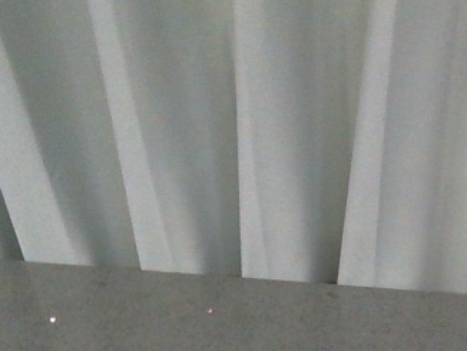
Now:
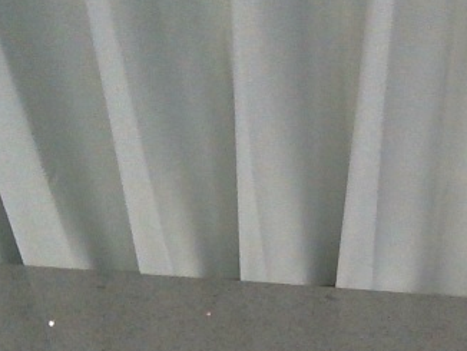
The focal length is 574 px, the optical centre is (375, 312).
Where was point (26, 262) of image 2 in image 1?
[27, 259]
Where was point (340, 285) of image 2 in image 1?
[341, 282]
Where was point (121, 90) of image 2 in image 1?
[122, 86]
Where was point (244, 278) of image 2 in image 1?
[245, 275]
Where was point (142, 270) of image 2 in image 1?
[143, 266]
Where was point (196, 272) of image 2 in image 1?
[198, 269]
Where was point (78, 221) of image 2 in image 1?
[79, 217]
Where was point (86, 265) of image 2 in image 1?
[87, 262]
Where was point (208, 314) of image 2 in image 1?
[209, 311]
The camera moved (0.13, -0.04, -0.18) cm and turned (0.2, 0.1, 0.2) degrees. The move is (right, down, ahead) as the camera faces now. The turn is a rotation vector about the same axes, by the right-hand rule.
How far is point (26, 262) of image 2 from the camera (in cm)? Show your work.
Same point in image 1: (27, 259)
Lens distortion: small
With the camera's turn undone = (27, 259) rotated by (-0.2, -0.1, -0.2) degrees = (26, 262)
Parallax in x = 26 − 26 = 0 px, too small to triangulate
Depth by eye ≈ 75.4 cm
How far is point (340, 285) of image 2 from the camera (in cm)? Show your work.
Same point in image 1: (341, 282)
Lens distortion: small
With the camera's turn undone = (341, 282) rotated by (-0.2, -0.1, -0.2) degrees = (340, 284)
Parallax in y = 284 − 285 = -1 px, too small to triangulate
Depth by eye ≈ 70.7 cm
